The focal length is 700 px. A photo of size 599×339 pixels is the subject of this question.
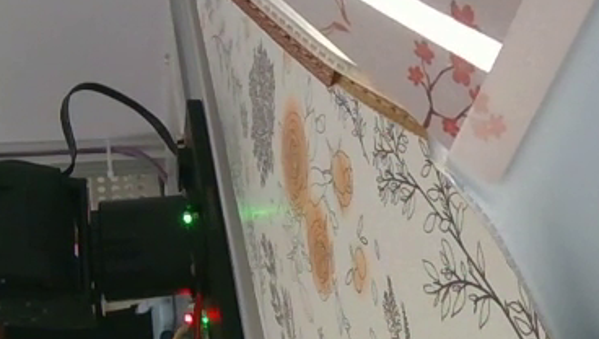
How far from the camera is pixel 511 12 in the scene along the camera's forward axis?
10.6 centimetres

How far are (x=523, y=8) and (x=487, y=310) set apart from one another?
0.05m

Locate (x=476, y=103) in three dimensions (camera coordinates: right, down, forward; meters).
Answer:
(0.031, -0.012, 0.119)

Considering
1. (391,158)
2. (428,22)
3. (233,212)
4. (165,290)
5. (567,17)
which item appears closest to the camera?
(567,17)

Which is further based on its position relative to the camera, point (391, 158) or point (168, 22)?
point (168, 22)

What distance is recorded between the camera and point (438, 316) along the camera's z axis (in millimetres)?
142

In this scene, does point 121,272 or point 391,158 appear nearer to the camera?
point 391,158

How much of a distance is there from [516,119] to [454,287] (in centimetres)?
4.2

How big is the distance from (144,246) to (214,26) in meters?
0.14

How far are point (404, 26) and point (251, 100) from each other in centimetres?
19.1

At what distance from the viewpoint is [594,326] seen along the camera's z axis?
91 mm

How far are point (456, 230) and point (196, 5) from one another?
0.42 m

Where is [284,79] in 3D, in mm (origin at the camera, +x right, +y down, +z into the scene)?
(-5, -34, 266)

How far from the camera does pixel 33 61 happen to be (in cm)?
72.1

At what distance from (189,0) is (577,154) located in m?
0.48

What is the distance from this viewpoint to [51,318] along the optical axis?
0.41 metres

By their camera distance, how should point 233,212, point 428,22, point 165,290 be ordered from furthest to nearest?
point 165,290 → point 233,212 → point 428,22

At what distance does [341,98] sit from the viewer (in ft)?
0.65

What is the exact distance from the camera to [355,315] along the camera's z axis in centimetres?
20.0

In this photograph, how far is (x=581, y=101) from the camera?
0.09 metres

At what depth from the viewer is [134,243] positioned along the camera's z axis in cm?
42.6

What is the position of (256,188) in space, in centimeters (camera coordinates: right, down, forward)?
(-1.9, 0.9, 33.6)

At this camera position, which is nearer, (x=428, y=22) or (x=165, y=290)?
(x=428, y=22)
